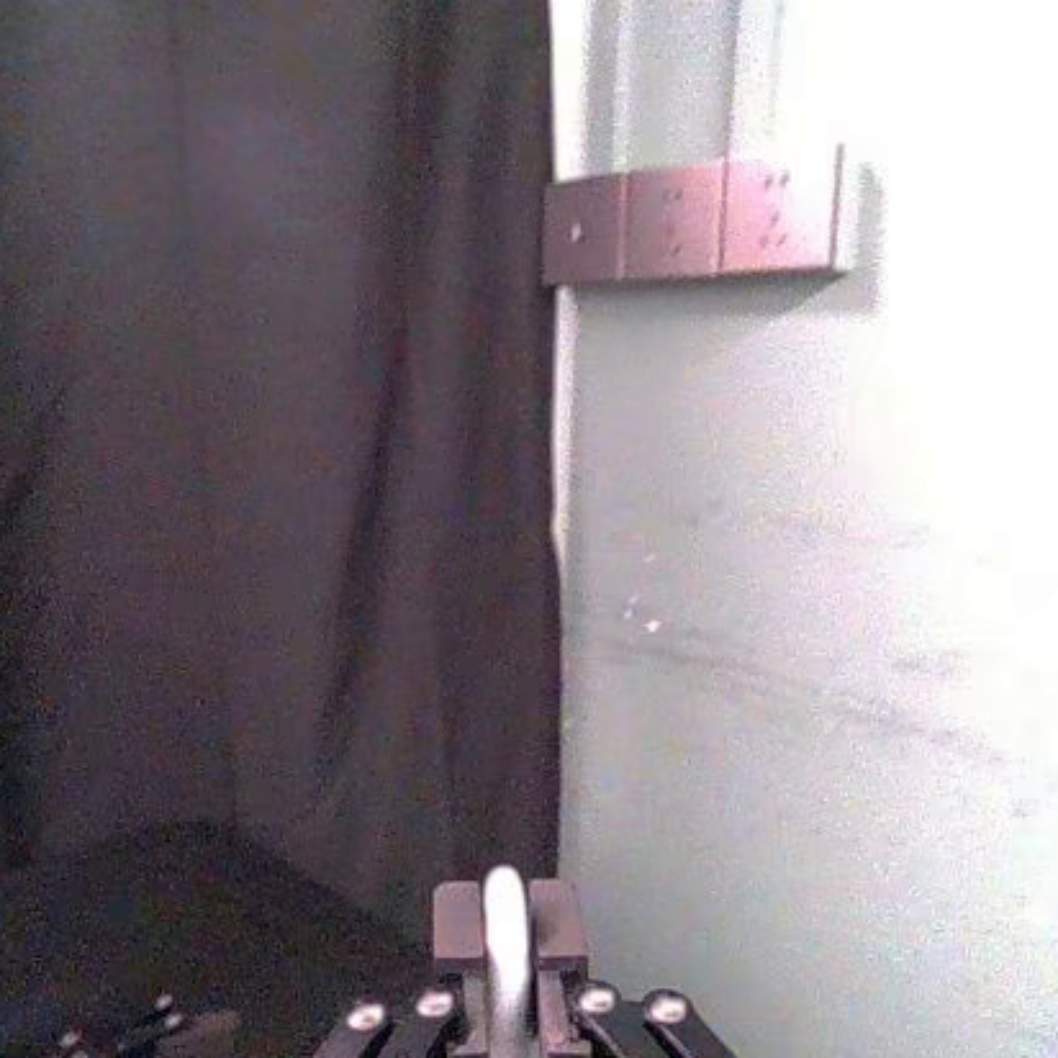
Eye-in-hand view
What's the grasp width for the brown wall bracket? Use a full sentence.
The real-world width of the brown wall bracket is close to 3.3 inches.
